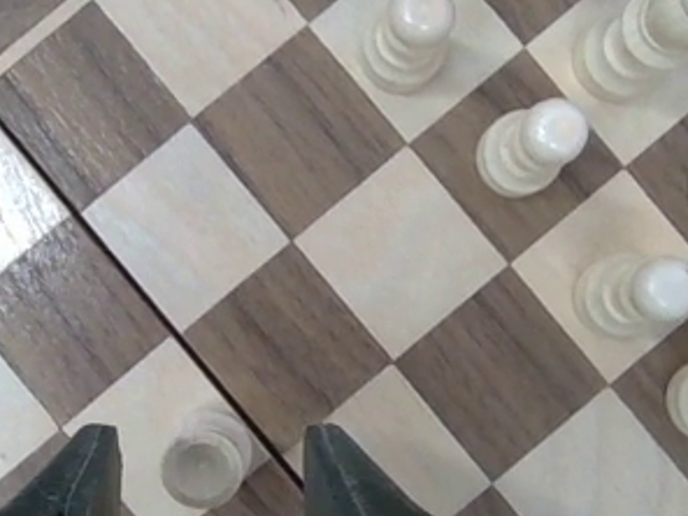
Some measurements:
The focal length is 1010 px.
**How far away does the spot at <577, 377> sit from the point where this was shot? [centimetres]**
About 20.3 centimetres.

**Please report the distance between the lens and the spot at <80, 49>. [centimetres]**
About 19.7 centimetres from the camera.

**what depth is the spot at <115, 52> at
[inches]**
Somewhere near 7.8 inches.

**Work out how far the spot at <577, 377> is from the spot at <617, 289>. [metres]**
Around 0.022 metres, point to point.

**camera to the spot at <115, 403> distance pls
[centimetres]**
Roughly 19.2 centimetres.

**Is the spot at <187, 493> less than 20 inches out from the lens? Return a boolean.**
true

